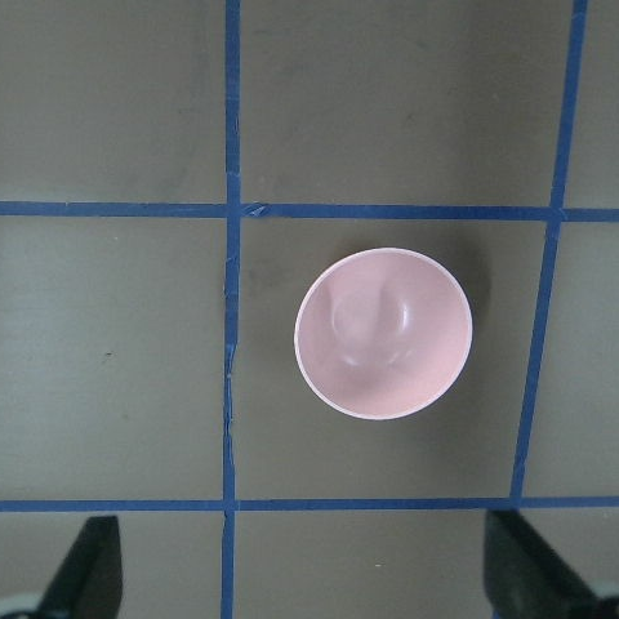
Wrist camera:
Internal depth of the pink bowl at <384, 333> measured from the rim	50mm
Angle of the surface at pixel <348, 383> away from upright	25°
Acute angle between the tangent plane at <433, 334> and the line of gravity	29°
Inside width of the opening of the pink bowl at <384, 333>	114mm
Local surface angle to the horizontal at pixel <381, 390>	65°
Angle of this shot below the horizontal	74°
